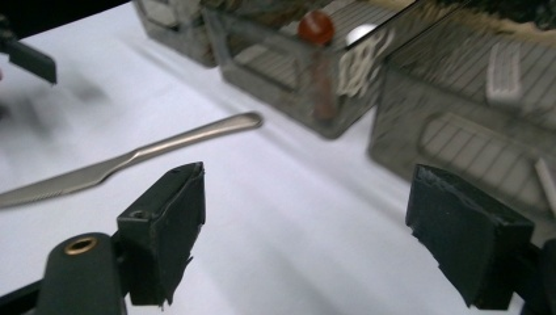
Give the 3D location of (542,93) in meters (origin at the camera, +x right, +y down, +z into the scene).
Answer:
(0.221, -0.053, 0.236)

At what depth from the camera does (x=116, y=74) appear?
33.5 cm

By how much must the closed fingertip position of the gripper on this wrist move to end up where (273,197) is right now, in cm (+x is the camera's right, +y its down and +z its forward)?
(-1.2, 2.1, 8.4)

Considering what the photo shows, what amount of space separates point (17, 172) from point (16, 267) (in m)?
0.10

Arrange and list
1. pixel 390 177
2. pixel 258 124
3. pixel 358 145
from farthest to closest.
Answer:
pixel 258 124
pixel 358 145
pixel 390 177

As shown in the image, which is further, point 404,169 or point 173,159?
point 173,159

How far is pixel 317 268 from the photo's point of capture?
0.529 ft

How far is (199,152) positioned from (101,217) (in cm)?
8.3

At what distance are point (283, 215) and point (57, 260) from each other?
0.459 ft

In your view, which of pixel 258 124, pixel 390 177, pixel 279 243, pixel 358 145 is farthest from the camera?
pixel 258 124

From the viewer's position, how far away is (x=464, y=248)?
0.07 meters

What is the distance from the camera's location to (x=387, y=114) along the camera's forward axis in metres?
0.17

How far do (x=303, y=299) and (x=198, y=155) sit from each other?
0.14 m

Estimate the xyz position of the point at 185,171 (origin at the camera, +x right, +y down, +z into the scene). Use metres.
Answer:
(-0.028, 0.004, 0.087)

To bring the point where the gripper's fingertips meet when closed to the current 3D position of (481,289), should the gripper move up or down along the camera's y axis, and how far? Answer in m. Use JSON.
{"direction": "down", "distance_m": 0.025}

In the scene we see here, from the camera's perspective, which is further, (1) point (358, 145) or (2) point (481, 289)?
(1) point (358, 145)

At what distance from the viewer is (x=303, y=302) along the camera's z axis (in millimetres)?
150

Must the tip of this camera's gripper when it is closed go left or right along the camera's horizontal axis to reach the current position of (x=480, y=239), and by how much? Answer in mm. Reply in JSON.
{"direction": "right", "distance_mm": 39}

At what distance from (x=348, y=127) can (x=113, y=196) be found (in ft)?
0.62

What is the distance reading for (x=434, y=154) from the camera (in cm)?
20.6

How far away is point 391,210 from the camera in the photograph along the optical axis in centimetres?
18.1

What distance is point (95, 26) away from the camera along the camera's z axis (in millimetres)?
443

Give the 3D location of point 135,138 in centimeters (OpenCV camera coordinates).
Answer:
(-12.6, -1.7, 25.3)

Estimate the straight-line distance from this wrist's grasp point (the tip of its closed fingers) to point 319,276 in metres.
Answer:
0.08

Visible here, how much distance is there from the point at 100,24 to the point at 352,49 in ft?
1.47

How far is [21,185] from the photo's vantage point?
0.23 m

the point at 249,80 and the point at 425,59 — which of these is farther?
the point at 249,80
